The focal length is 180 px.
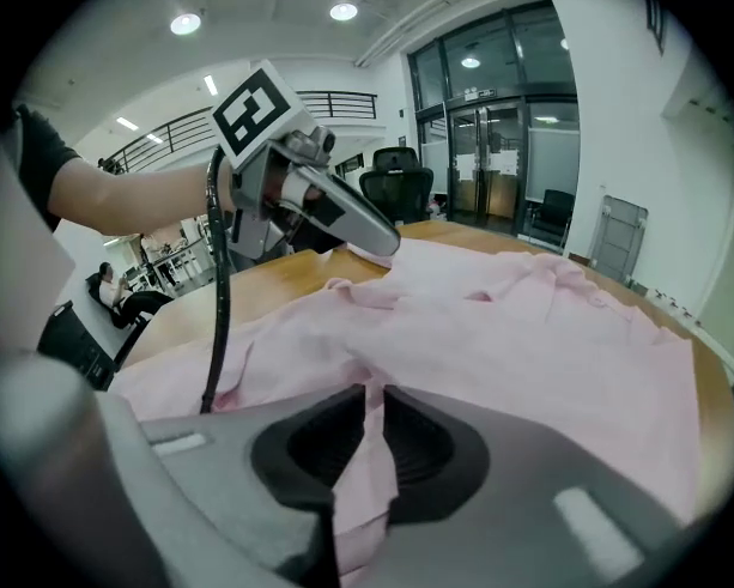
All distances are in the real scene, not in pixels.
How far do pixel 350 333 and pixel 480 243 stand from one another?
1.367 feet

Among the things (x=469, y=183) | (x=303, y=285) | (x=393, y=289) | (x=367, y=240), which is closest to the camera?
(x=367, y=240)

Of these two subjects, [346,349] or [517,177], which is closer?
[346,349]

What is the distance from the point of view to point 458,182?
3.393 meters

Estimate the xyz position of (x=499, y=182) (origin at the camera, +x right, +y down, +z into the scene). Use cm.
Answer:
(248.3, -211.8, 261.7)

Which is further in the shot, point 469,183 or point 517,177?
point 469,183

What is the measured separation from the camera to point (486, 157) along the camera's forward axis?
8.492 feet

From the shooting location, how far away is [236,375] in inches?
6.17

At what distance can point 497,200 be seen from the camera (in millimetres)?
2824

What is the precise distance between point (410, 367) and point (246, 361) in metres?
0.175

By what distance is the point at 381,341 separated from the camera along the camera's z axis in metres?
0.182

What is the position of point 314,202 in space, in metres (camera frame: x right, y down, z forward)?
(-0.042, -0.072, 0.131)

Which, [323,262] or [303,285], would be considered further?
[323,262]

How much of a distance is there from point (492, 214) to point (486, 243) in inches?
147.57

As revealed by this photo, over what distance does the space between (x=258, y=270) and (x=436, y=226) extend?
0.575 metres

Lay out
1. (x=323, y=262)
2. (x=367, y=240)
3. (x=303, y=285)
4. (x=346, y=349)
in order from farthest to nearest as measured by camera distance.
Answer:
1. (x=323, y=262)
2. (x=303, y=285)
3. (x=346, y=349)
4. (x=367, y=240)

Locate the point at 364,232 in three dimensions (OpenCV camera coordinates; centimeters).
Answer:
(-0.2, -4.9, 14.2)

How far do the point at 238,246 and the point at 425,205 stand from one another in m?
1.404

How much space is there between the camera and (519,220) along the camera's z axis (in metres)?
2.592

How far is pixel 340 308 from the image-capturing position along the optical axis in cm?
23.2

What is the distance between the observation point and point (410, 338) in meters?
0.179

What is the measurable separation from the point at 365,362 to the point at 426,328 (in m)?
0.072

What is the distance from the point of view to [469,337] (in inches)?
6.49
